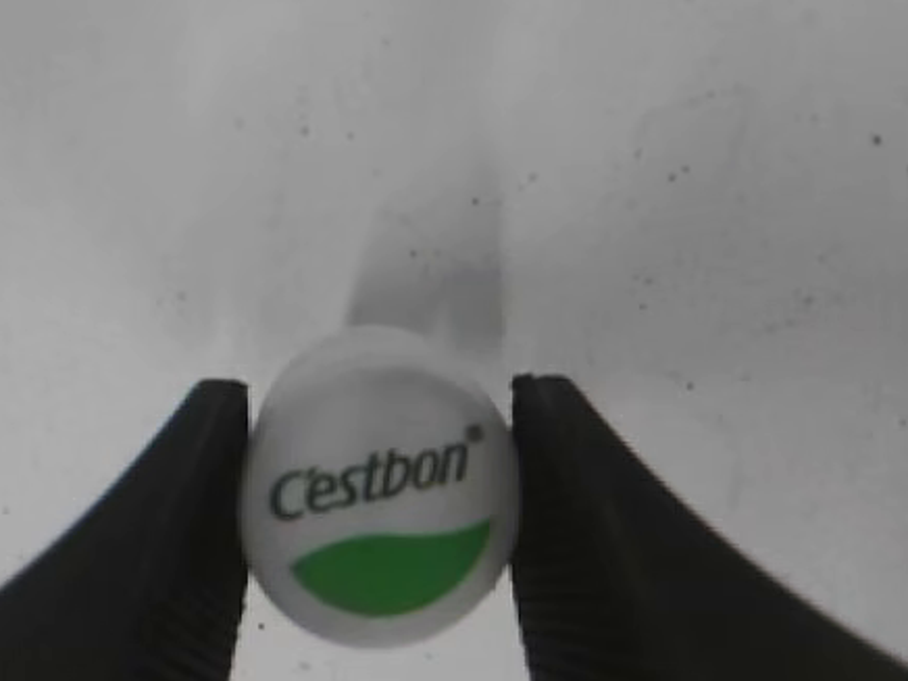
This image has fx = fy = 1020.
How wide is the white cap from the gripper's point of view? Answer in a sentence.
A grasp on the white cap requires a jaw opening of about 28 millimetres.
